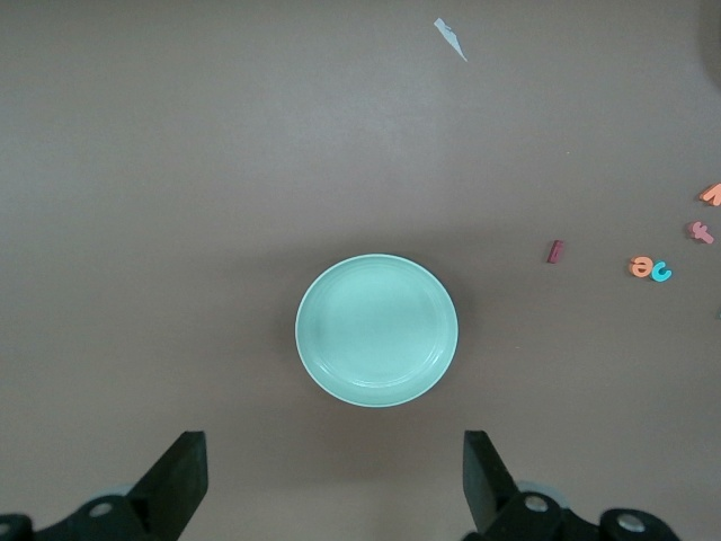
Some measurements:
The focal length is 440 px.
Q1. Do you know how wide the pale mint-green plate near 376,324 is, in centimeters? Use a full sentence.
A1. To fit around the pale mint-green plate near 376,324, the fingers should spread 19.6 centimeters.

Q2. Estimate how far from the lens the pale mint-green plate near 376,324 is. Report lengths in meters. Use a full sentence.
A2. The distance from the camera to the pale mint-green plate near 376,324 is 0.550 meters.

